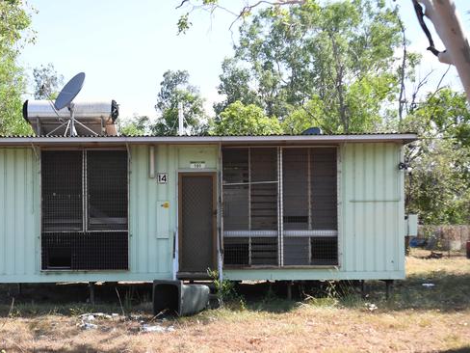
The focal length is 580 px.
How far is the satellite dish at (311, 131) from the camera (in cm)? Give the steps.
Opposite edges: (301, 132), (323, 132)
Physical span ≈ 39.9 cm
Apparent span = 323 - 301 = 22 px
Distance from the camera = focal length · physical span / apparent span = 580 · 39.9 / 22 = 1051.9 cm
